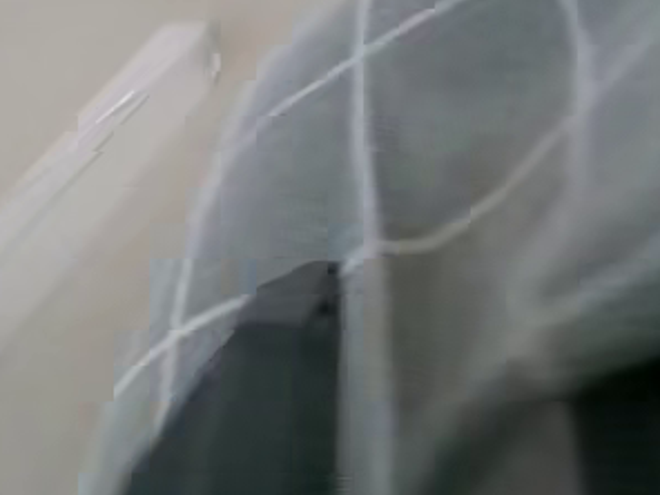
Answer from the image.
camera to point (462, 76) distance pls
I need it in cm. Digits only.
12.8
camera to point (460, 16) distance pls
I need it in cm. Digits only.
13.6
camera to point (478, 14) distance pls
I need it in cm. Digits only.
13.3
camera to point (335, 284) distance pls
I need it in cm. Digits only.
9.6
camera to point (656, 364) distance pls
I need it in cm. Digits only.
6.9
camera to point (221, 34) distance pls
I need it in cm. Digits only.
36.9
